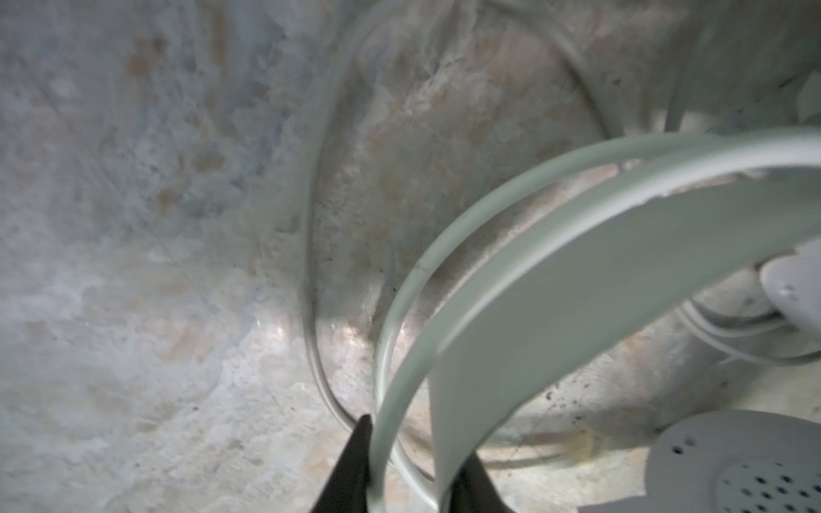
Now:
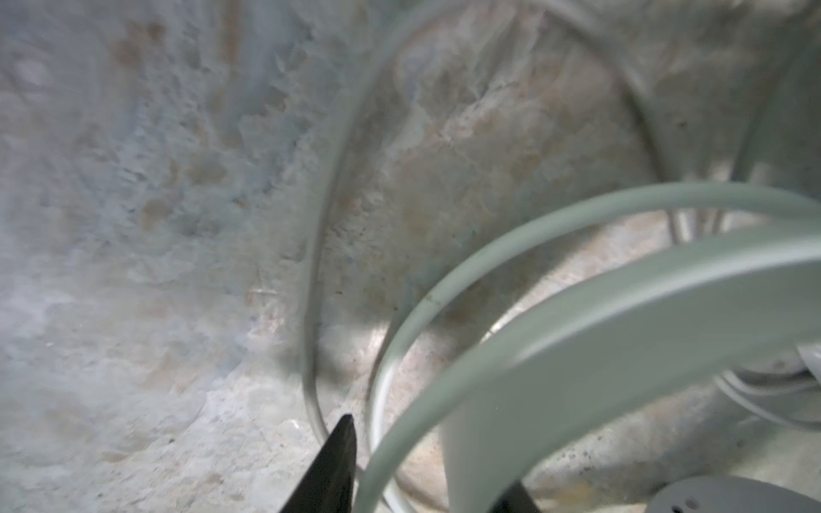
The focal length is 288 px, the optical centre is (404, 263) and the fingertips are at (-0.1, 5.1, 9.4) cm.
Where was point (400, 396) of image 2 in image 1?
[395, 355]
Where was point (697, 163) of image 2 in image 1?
[637, 115]
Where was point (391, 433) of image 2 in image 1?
[389, 393]
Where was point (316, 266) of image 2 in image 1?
[310, 236]
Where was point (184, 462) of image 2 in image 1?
[207, 429]
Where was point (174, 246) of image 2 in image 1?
[185, 227]
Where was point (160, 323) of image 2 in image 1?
[178, 299]
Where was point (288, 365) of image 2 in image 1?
[292, 330]
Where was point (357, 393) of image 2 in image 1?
[356, 353]
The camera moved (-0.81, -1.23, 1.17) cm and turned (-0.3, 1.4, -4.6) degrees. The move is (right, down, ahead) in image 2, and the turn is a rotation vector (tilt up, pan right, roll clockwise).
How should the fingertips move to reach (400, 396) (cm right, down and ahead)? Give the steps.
In image 1: (395, 355)
Lens distortion: small
With the camera's turn undone = (395, 355) rotated by (0.3, -1.4, 4.6) degrees = (381, 352)
Disparity in y = 352 - 396 = -44 px
Pixels from centre = 352 - 263 = 89 px
Depth = (focal length · move down - pixels from centre · move ahead) / disparity = (288 · (-1.23) - 89 · 1.17) / (-44) = (-354.24 - 104.13) / (-44) = -458.37 / (-44) = 10.4 cm
Right of the camera ≈ -0.2 cm
Down from the camera ≈ 4.5 cm
Offset = (right, down, depth) - fingertips = (-0.2, 4.5, 10.4) - (-0.1, 5.1, 9.4) = (-0.1, -0.6, 1.0) cm
Would closing now pinch that exact spot? maybe
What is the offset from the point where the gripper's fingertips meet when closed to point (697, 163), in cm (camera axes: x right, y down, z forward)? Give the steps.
In image 1: (637, 115)
Lens distortion: small
With the camera's turn undone = (637, 115) rotated by (0.3, -1.4, 4.6) degrees = (637, 135)
Disparity in x = 637 - 697 = -60 px
Pixels from centre = 637 - 404 = 233 px
Depth = (focal length · move right - pixels from centre · move ahead) / disparity = (288 · (-0.81) - 233 · 1.17) / (-60) = (-233.28 - 272.61) / (-60) = -505.89 / (-60) = 8.4 cm
Right of the camera ≈ 8.6 cm
Down from the camera ≈ -2.7 cm
Offset = (right, down, depth) - fingertips = (8.6, -2.7, 8.4) - (-0.1, 5.1, 9.4) = (8.7, -7.8, -1.0) cm
Would closing now pinch that exact spot? no
